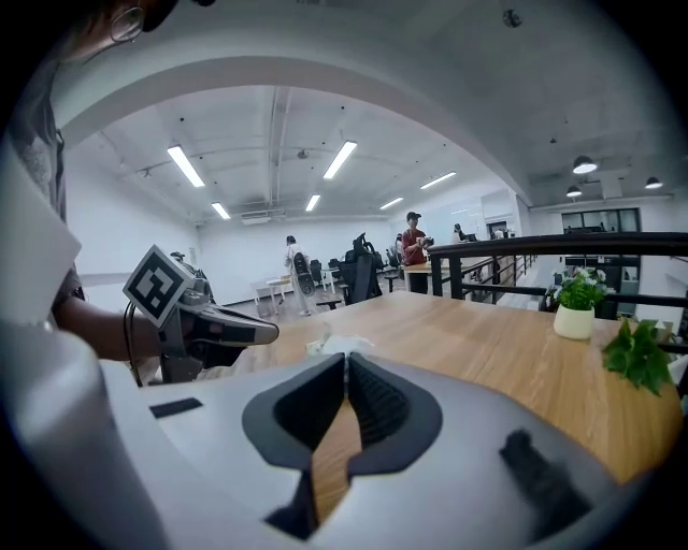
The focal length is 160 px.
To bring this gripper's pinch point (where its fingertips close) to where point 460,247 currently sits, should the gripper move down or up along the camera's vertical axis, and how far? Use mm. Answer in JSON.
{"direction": "up", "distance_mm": 203}

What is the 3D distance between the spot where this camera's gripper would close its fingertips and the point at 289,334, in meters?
0.590

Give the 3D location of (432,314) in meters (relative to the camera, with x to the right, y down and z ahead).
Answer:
(0.339, 0.157, 0.601)

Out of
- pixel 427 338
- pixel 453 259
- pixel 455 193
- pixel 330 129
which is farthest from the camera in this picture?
pixel 455 193

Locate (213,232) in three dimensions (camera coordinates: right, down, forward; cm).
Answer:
(-460.7, -146.1, 454.3)

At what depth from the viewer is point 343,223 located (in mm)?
5960

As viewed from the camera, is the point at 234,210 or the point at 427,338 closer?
the point at 427,338

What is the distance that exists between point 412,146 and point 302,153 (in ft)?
9.310

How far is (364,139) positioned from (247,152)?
2454 millimetres

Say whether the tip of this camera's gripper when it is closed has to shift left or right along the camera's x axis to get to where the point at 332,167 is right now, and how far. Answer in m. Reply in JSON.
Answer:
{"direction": "left", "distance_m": 0.286}

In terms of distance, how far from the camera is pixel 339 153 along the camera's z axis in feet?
7.721

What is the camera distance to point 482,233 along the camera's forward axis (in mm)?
3926

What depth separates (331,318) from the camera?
0.753 meters

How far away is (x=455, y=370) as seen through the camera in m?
0.289

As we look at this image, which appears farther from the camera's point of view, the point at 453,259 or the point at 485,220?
the point at 485,220

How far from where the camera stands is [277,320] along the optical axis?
10.206 ft

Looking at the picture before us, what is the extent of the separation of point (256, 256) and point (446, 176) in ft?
20.356

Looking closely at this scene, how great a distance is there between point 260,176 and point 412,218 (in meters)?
3.726

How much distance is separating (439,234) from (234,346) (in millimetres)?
5896

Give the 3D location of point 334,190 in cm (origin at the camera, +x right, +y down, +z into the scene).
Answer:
(-44.2, -284.4, 509.3)

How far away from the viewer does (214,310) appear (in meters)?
0.174

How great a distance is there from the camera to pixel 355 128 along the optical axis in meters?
2.564

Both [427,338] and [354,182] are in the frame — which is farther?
[354,182]

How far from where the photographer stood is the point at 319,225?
5708mm

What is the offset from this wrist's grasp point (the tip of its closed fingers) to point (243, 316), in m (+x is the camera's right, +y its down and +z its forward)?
(-0.147, 0.008, 0.105)

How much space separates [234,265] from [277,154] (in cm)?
379.5

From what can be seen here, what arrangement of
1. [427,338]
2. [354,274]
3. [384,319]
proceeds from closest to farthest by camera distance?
1. [427,338]
2. [384,319]
3. [354,274]
